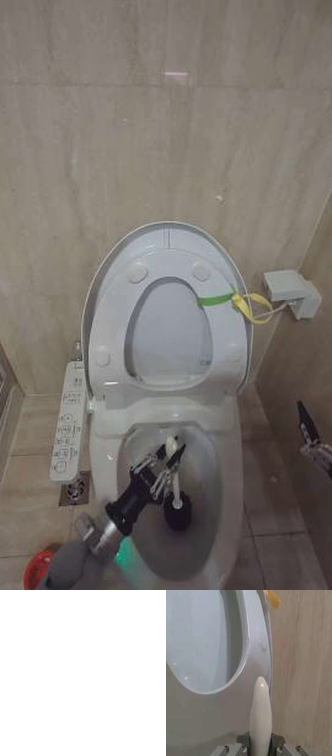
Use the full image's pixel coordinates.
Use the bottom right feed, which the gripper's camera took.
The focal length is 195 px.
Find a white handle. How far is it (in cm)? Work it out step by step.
Position in the image: (260, 717)
Endpoints: (250, 720), (272, 720)
Size in the image = 272 - 250 = 22 px
Actual size ≈ 2.1 cm
Distance from the camera = focal length × actual size / size in the image = 195 × 2.1 / 22 = 18.6 cm
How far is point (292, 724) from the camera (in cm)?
72.4
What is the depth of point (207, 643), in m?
0.413
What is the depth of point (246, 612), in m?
0.420
